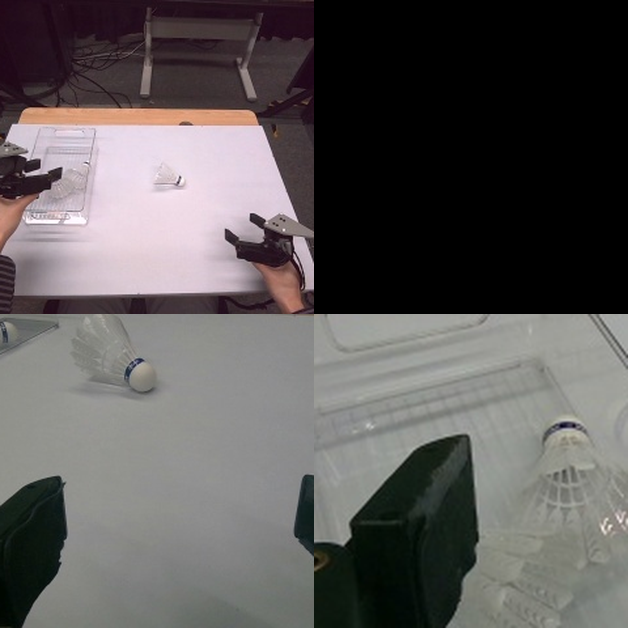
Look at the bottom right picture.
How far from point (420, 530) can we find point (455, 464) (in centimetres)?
2.3

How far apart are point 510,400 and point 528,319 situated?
0.073 metres

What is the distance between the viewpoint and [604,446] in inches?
10.90

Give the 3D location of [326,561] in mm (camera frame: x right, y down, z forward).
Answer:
(-21, 14, 79)

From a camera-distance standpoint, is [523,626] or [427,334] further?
[427,334]

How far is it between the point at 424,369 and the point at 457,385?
2.5cm

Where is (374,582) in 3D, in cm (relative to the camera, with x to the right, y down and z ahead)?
(-1.4, 1.7, 7.8)

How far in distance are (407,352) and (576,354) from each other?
11.7cm

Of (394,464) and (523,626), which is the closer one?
(523,626)

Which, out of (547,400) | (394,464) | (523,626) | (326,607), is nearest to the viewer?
(326,607)

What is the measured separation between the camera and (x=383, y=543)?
76mm

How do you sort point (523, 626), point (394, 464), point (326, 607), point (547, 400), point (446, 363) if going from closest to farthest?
point (326, 607) < point (523, 626) < point (394, 464) < point (547, 400) < point (446, 363)

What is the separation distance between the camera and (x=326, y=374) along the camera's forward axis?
32.1 centimetres

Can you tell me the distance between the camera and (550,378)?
310 mm

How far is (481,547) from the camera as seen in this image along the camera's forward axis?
19.4cm

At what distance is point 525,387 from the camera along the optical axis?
0.307 metres

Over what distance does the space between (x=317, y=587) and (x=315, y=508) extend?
200 mm

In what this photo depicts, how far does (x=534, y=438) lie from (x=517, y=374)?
0.177ft

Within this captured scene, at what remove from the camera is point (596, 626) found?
0.216m

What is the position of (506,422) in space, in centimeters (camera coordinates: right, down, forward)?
(2.2, -2.9, 29.1)

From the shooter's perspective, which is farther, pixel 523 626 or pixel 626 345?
pixel 626 345

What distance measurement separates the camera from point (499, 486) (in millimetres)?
265

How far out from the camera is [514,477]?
268mm
